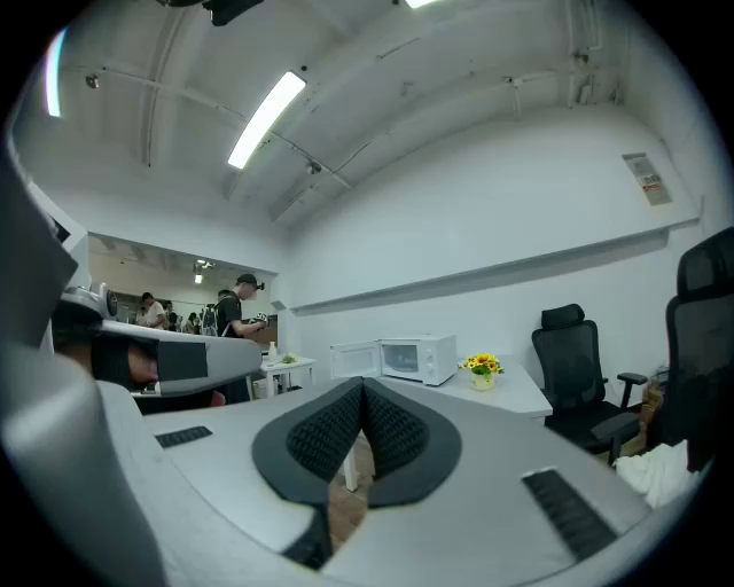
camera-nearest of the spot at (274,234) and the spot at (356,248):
spot at (356,248)
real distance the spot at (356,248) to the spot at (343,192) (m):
1.08
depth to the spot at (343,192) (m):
2.46
